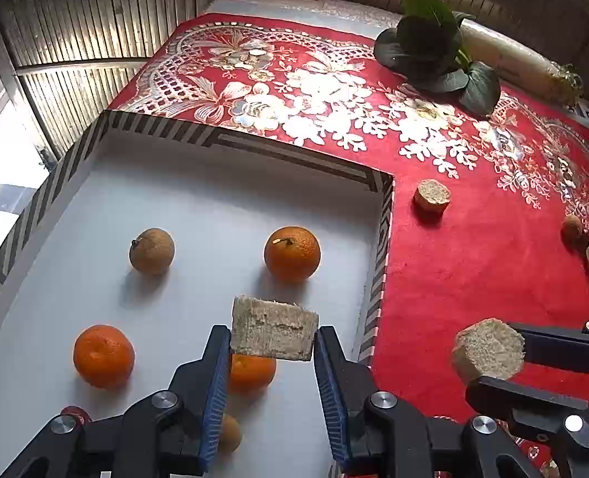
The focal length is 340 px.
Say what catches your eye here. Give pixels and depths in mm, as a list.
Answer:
- white tray (221,183): 238 mm

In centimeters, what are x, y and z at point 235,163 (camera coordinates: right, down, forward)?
(-4.2, -5.5, 24.0)

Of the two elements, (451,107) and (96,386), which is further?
(451,107)

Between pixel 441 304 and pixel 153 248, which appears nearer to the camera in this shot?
pixel 153 248

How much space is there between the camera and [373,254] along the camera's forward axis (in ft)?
0.699

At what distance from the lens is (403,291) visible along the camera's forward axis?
0.215 metres

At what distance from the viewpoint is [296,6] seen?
1.474 ft

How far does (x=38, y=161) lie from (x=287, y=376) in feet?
4.407

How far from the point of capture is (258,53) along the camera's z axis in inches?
13.61

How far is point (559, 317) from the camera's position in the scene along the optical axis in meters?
0.221

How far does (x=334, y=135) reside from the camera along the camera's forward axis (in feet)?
0.930

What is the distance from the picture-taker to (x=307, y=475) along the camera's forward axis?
148mm

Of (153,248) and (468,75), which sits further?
(468,75)

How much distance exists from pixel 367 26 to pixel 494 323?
1.547 ft

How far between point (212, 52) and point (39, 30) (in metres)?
0.696

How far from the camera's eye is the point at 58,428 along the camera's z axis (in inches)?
2.19

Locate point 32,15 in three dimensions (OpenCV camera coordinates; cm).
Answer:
(-64.9, -59.3, 52.7)

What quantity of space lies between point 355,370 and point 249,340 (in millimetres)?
35
